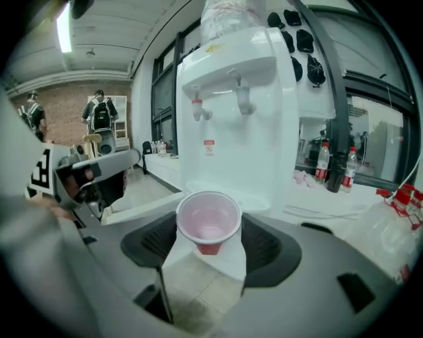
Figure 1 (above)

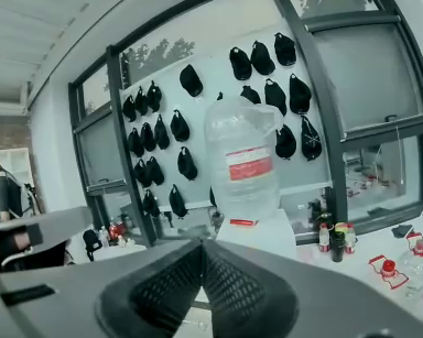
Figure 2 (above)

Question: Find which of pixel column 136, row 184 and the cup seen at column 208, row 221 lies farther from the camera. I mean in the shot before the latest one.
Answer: pixel column 136, row 184

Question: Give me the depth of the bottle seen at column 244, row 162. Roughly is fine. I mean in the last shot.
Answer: approx. 22 inches

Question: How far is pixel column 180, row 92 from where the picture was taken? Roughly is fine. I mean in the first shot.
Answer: approx. 10 inches

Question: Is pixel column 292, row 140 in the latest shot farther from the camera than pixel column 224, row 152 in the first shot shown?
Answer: yes

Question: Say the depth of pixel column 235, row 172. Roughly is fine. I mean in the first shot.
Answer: approx. 9 inches

